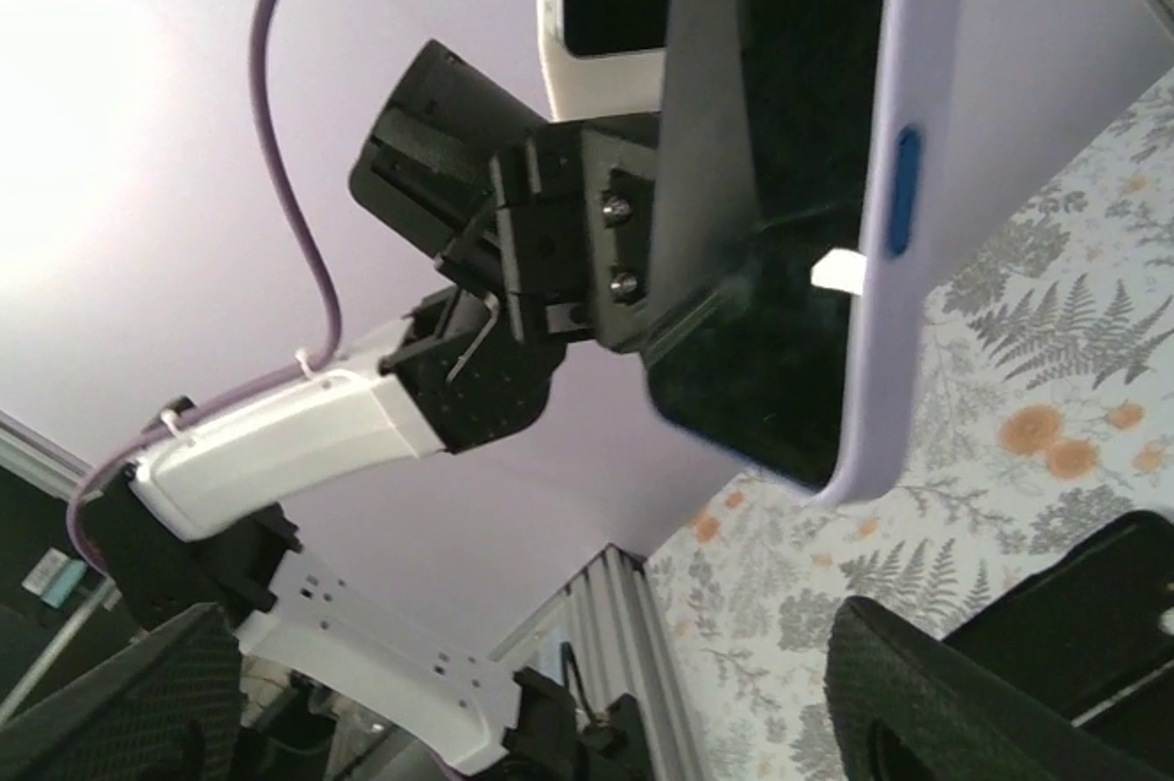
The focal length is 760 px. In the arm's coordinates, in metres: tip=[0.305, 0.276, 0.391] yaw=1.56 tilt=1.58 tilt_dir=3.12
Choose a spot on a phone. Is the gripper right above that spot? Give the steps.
Phone: pixel (1137, 596)
Where the gripper would land: below the picture
Offset right in the picture ≈ 0.061 m
Offset up in the picture ≈ 0.248 m
Picture right, in the arm's axes = (cos(yaw), sin(yaw)) = (cos(1.56), sin(1.56)) = (0.011, 1.000)
Picture up, in the arm's axes = (-sin(yaw), cos(yaw)) = (-1.000, 0.011)
Move = offset right × picture right + offset up × picture up = 0.061 × (0.011, 1.000) + 0.248 × (-1.000, 0.011) = (-0.247, 0.064) m
New position = tip + move = (0.305, 0.276) + (-0.247, 0.064) = (0.058, 0.340) m
Distance to move = √((-0.247)² + 0.064²) = 0.255 m
Lined up (within 0.02 m)? 0.255 ≥ 0.02, so no
